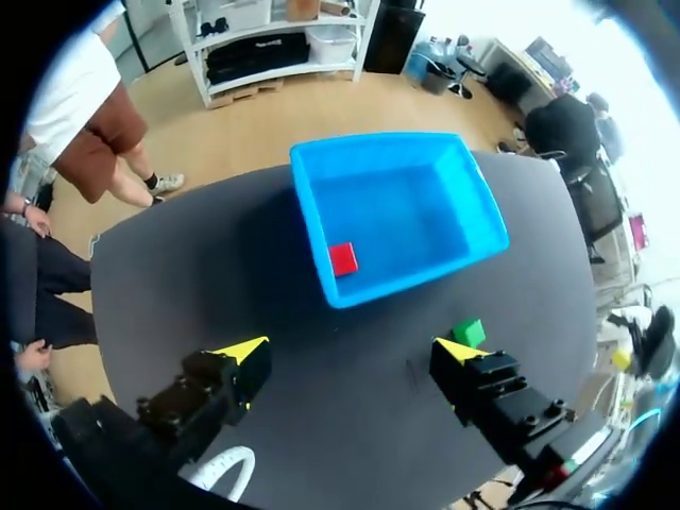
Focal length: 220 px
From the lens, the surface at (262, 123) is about 1.063 m away.
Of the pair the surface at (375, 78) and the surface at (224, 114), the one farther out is the surface at (375, 78).
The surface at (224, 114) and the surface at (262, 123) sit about 0.332 m from each other.
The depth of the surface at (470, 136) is 1.319 m.
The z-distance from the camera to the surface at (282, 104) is 1.112 m.
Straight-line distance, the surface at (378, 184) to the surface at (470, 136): 1.584 m.
